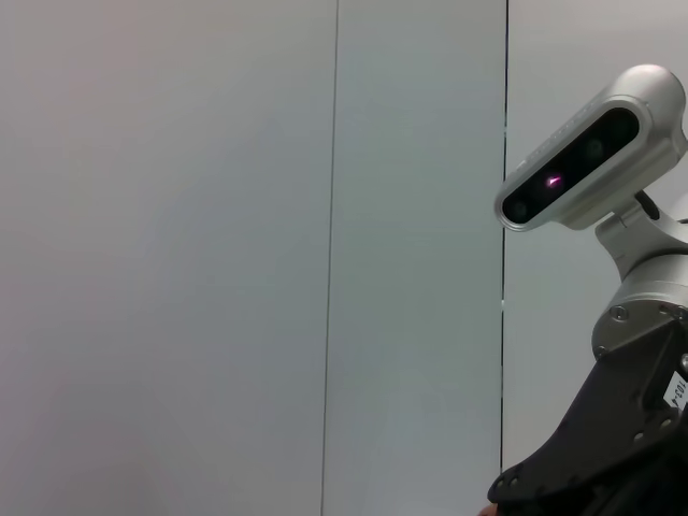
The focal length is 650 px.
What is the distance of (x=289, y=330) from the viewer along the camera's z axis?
0.53 metres

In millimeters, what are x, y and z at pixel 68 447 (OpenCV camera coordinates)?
(-158, 110, 389)

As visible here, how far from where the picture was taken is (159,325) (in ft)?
1.43

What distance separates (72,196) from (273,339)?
19.0 centimetres

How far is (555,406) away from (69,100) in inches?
25.72

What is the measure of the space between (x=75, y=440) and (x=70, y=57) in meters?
0.23

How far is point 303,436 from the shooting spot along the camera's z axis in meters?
0.54

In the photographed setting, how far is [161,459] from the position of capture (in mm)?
435

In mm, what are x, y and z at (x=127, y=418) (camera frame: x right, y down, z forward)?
(-133, 100, 418)

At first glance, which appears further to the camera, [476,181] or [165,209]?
[476,181]

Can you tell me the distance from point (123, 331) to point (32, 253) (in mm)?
74

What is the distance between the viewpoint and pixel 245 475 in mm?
490

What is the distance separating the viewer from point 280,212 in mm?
525

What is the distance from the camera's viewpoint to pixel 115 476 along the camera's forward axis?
0.41 metres

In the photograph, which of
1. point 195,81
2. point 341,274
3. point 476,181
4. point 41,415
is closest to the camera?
point 41,415

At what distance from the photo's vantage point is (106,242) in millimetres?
411

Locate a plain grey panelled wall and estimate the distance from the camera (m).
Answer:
(216, 215), 0.475 m

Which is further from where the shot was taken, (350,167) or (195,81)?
(350,167)
